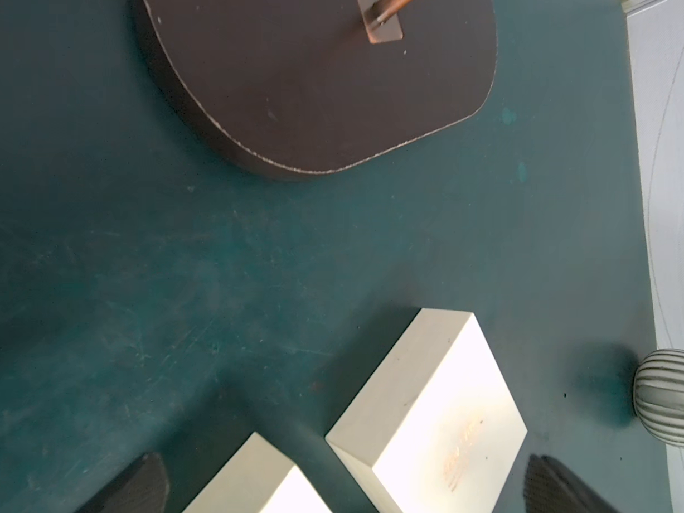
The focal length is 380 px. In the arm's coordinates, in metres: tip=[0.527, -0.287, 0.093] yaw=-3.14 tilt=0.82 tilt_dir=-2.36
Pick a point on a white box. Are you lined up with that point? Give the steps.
White box: pixel (428, 434)
Where the gripper would land if lowered vertically: (237, 410)
Gap right in the image ≈ 0.077 m
Gap up in the image ≈ -0.015 m
Image right, in the arm's axes = (cos(yaw), sin(yaw)) = (cos(-3.14), sin(-3.14)) = (-1.000, -0.002)
Image up, in the arm's axes = (-sin(yaw), cos(yaw)) = (0.002, -1.000)
Move = gap right × image right + gap up × image up = 0.077 × (-1.000, -0.002) + (-0.015) × (0.002, -1.000) = (-0.077, 0.015) m
Target = tip + move = (0.527, -0.287) + (-0.077, 0.015) = (0.450, -0.272) m
Length of the move = √((-0.077)² + 0.015²) = 0.078 m
Lined up (within 0.02 m)? 0.078 ≥ 0.02, so no
